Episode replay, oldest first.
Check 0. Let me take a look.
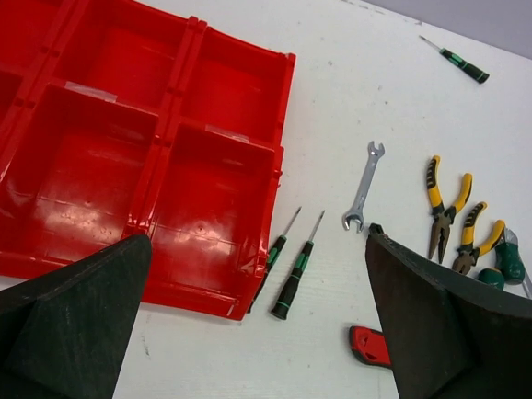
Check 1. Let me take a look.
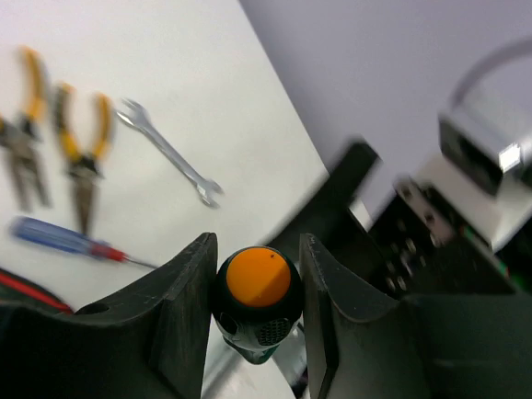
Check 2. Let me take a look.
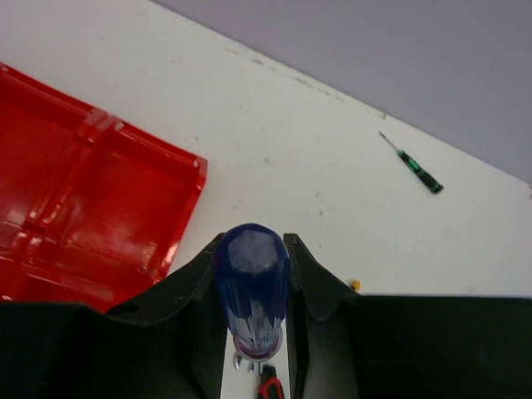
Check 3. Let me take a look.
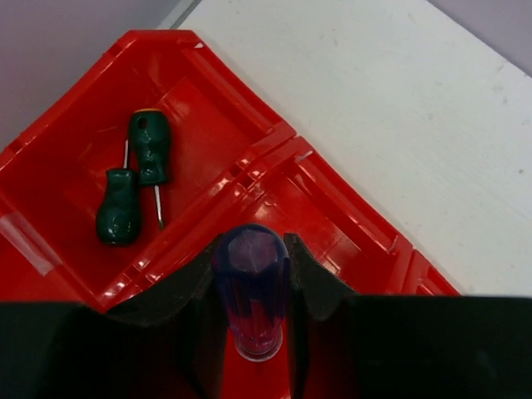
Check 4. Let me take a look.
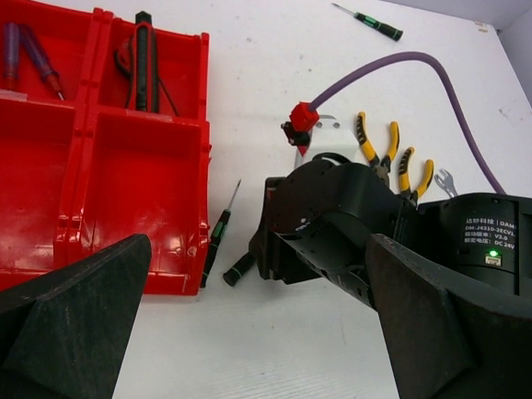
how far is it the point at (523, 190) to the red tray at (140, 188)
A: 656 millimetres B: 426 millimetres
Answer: A
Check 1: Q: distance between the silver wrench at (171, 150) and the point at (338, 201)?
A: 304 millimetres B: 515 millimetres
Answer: A
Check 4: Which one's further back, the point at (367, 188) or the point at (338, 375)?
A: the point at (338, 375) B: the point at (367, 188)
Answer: A
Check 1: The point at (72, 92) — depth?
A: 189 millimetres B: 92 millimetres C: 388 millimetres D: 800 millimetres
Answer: C
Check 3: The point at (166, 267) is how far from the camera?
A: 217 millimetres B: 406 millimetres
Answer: A
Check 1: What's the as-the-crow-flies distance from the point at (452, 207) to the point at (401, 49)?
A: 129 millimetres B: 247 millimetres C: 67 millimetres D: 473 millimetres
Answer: D
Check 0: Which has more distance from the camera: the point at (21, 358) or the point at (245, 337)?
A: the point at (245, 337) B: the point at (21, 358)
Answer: A
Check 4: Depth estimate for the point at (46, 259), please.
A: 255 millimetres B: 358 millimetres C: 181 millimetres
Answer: B
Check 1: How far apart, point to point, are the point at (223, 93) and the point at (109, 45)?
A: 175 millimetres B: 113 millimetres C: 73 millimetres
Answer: A
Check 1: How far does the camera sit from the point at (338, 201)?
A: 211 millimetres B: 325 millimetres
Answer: A
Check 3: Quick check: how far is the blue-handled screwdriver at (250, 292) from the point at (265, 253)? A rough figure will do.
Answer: 12 millimetres
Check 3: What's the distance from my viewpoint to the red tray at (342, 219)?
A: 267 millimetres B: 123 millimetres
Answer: A
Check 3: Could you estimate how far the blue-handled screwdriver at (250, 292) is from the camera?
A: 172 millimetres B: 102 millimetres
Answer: B
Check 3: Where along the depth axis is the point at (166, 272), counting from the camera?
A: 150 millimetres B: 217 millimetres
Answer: B
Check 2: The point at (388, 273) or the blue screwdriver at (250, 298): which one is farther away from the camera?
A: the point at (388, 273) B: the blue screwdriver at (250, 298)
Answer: A
